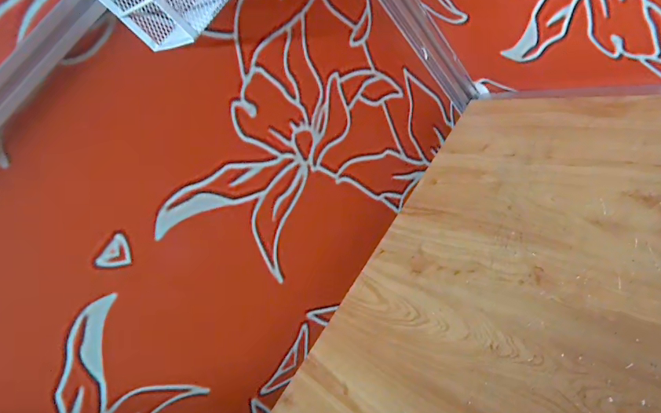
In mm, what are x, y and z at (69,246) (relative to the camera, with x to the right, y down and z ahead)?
(-271, 46, 652)

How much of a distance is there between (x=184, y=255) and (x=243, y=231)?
0.076 meters

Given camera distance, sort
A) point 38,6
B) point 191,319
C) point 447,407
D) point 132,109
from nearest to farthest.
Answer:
point 447,407 < point 38,6 < point 132,109 < point 191,319

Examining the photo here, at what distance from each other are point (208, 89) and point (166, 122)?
0.062 meters

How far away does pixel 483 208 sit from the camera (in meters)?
0.655

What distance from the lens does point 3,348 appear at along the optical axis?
0.632 m

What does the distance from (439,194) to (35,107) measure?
0.464m

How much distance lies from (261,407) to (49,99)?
433 mm

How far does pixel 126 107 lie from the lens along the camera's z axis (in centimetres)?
66.5

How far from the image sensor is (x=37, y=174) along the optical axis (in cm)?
63.3

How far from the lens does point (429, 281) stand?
0.645m

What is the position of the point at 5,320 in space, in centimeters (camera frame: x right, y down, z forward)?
(-32.5, 11.7, 63.1)

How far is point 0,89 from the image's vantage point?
1.951 feet

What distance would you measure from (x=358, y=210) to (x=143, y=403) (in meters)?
0.368

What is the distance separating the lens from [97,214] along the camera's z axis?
0.661 m

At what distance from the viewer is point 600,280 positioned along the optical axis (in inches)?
18.19

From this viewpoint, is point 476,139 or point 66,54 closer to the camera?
point 66,54

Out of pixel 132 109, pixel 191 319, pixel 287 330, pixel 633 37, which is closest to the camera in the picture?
pixel 633 37

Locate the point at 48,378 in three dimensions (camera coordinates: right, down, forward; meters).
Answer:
(-0.298, 0.182, 0.652)

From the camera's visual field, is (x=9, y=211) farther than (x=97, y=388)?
No

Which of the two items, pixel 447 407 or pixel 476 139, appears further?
pixel 476 139

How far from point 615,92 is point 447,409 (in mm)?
427

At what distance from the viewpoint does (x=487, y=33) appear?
735mm
